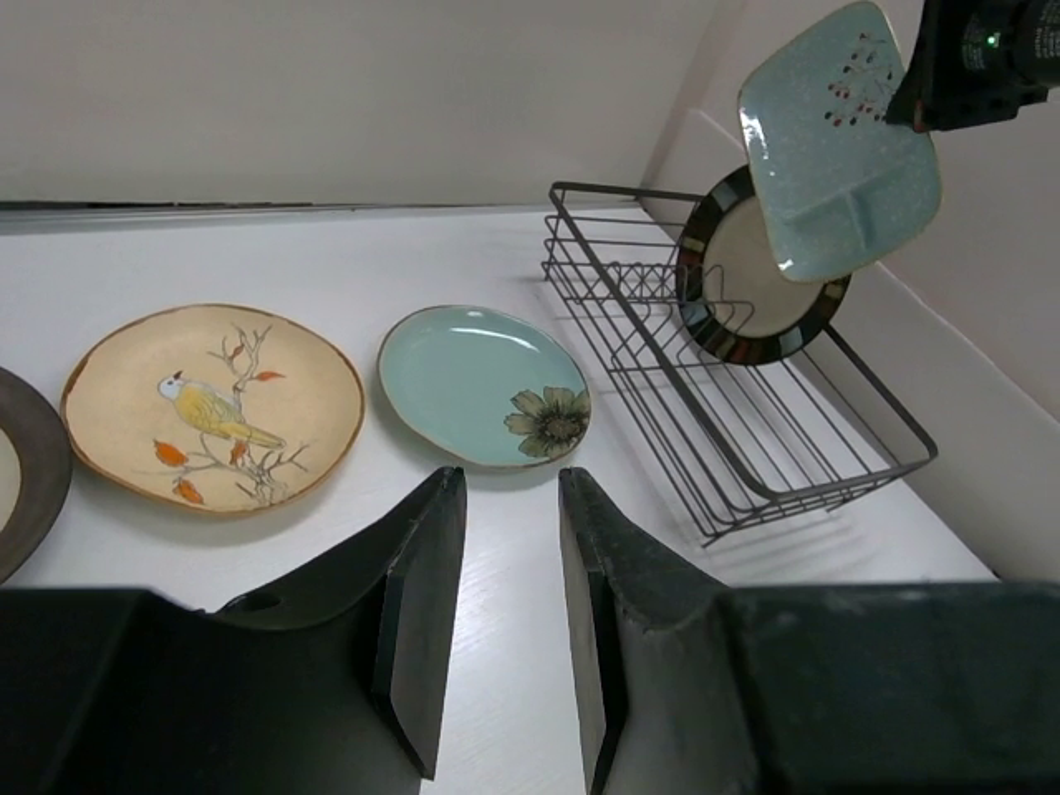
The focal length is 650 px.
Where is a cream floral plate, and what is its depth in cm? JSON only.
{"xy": [207, 406], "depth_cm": 47.7}
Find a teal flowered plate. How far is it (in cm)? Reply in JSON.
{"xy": [476, 380], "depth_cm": 59.5}
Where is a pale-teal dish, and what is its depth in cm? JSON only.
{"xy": [848, 186], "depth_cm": 51.1}
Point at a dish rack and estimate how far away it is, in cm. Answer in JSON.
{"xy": [800, 434], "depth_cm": 72.5}
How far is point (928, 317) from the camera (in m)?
0.729
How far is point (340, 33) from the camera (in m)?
0.598
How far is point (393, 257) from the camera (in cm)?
68.0
